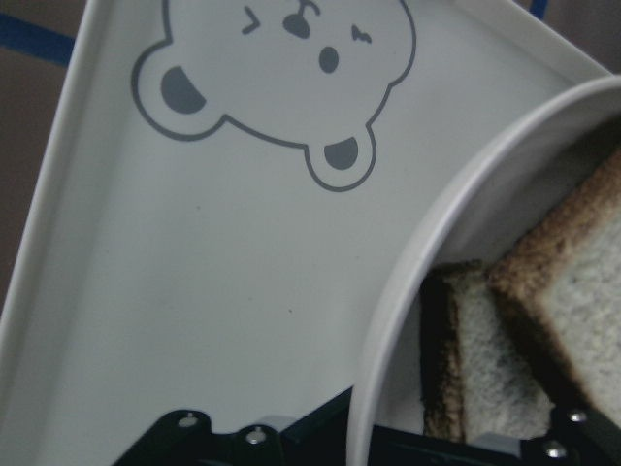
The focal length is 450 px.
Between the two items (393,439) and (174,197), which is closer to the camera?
(393,439)

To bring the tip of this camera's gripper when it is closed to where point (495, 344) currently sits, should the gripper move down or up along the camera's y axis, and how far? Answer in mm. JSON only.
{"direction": "up", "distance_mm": 22}

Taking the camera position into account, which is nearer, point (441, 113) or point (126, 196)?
point (126, 196)

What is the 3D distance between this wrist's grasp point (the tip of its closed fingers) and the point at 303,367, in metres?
0.05

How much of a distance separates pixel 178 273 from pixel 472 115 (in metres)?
0.16

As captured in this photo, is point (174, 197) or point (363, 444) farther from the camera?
point (174, 197)

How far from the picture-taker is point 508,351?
14.8cm

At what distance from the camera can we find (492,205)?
0.14m

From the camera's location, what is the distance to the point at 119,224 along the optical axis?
0.531 ft

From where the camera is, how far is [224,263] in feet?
0.59

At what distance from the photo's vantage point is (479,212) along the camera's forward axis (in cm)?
14.3

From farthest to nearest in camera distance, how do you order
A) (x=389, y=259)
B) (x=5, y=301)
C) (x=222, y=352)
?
(x=389, y=259) > (x=222, y=352) > (x=5, y=301)

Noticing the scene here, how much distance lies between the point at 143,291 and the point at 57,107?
7.0 centimetres

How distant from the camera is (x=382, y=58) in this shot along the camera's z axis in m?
0.20

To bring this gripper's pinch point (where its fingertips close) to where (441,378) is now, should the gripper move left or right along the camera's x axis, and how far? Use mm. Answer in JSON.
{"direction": "right", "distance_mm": 29}

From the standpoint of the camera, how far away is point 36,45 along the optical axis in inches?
5.72

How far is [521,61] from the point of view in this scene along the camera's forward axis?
9.42 inches

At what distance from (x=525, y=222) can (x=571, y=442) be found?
7.4cm

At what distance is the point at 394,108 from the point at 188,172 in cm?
9.9

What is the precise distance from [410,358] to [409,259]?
0.133ft

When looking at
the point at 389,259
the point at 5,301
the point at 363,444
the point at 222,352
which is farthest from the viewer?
the point at 389,259

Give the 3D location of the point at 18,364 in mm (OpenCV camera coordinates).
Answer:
(-99, 44, 151)

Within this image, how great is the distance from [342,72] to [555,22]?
0.14 metres

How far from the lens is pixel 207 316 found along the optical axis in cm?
18.1

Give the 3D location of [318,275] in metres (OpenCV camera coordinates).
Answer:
(0.003, 0.018, 0.202)

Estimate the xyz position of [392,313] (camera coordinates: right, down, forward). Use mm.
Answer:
(21, 21, 121)

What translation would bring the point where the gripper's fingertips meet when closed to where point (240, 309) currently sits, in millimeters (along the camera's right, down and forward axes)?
(-43, -27, 27)
